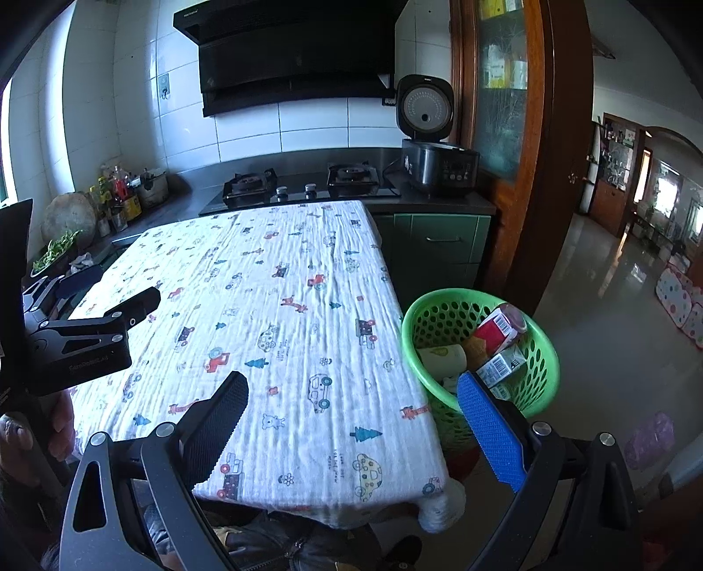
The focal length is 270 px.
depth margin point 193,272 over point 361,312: 4 inches
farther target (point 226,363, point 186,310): point 186,310
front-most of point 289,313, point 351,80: point 289,313
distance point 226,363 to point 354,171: 37 inches
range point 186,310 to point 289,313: 8 inches
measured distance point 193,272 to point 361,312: 15 inches
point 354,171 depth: 40 inches
